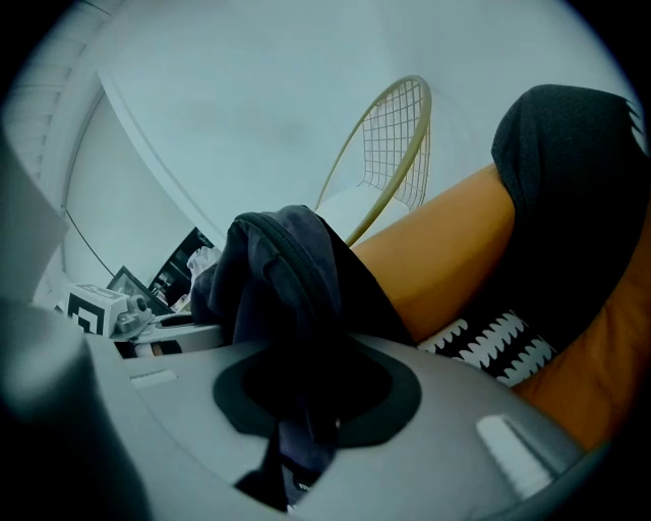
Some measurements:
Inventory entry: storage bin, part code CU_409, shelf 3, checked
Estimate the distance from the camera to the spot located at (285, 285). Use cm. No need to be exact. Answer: 9 cm.
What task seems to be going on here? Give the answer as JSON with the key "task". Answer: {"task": "handling a dark piece of fabric with the gripper"}
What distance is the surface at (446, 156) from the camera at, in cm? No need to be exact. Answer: 26 cm.
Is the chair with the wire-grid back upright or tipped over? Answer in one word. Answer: Upright
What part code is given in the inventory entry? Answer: The part code is CU_409.
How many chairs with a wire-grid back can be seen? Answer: Just one
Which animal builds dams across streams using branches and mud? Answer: The beaver
